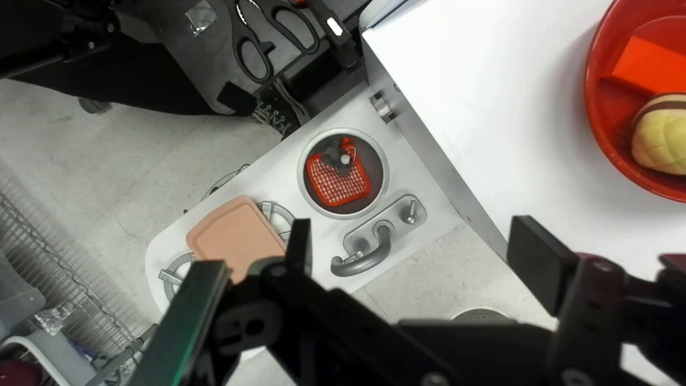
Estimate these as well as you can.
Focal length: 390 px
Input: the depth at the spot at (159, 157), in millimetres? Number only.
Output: 1208
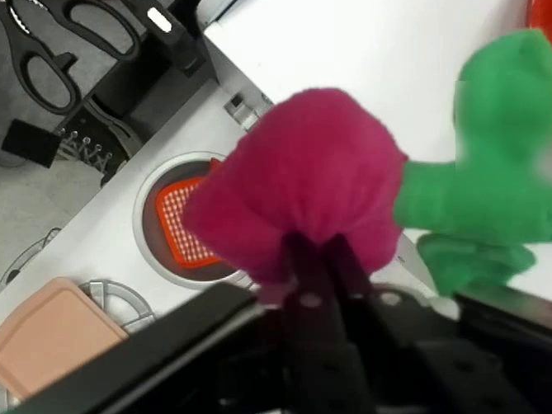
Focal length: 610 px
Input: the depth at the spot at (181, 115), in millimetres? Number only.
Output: 667
